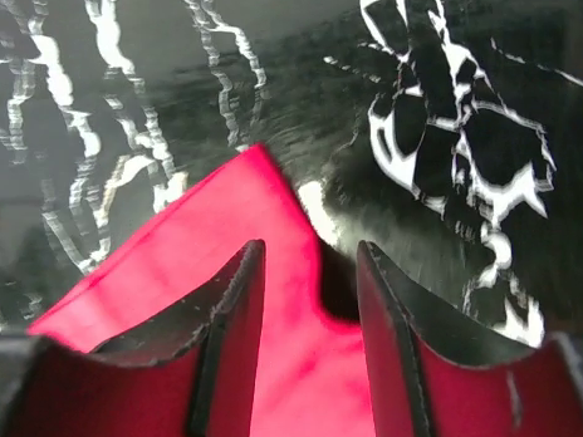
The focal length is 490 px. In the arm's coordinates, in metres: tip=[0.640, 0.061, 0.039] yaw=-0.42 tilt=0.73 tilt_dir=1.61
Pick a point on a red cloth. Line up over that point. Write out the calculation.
Red cloth: pixel (312, 417)
Going straight down, the gripper lands at: (336, 226)
Gap right in the picture ≈ -0.010 m
Gap up in the picture ≈ -0.082 m
Picture right, in the arm's axes = (cos(yaw), sin(yaw)) = (cos(-0.42), sin(-0.42)) = (0.913, -0.408)
Picture up, in the arm's axes = (-sin(yaw), cos(yaw)) = (0.408, 0.913)
Move = gap right × picture right + gap up × picture up = -0.010 × (0.913, -0.408) + (-0.082) × (0.408, 0.913) = (-0.043, -0.071) m
Target = tip + move = (0.640, 0.061) + (-0.043, -0.071) = (0.597, -0.010) m
Distance to move = √((-0.043)² + (-0.071)²) = 0.083 m
Lined up already (within 0.02 m)? 0.083 ≥ 0.02, so no
